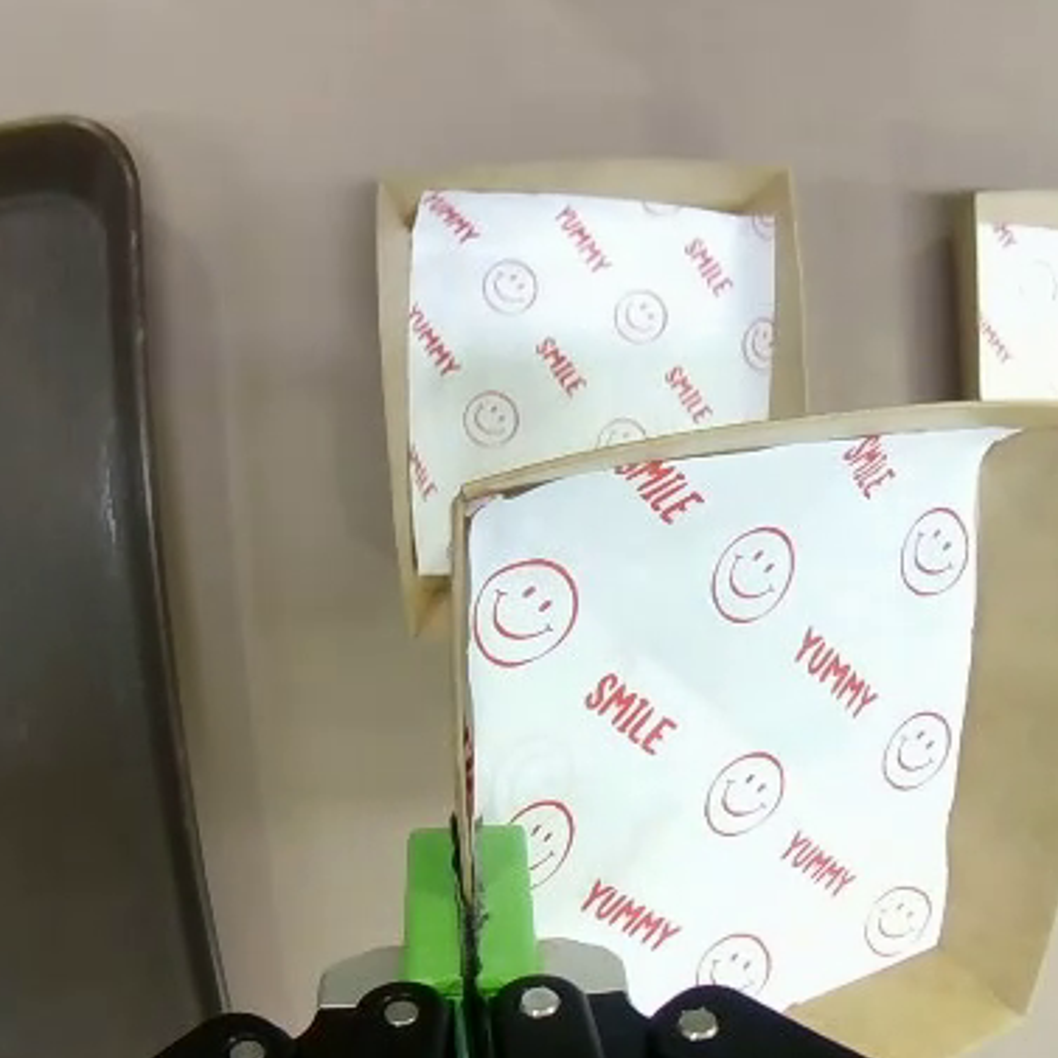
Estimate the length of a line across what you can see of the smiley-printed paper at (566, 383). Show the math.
Physical span ≈ 12.0 cm
Opposite edges: (408, 383), (770, 383)
Apparent span = 770 - 408 = 362 px
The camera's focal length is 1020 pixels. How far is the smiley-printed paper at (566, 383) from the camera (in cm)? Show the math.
Distance = focal length * physical span / apparent span = 1020 * 12.0 / 362 = 33.8 cm
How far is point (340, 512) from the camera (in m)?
0.335
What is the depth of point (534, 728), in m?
0.145
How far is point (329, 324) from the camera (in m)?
0.324
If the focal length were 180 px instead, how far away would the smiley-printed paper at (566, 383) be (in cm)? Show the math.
Distance = focal length * physical span / apparent span = 180 * 12.0 / 362 = 6.0 cm
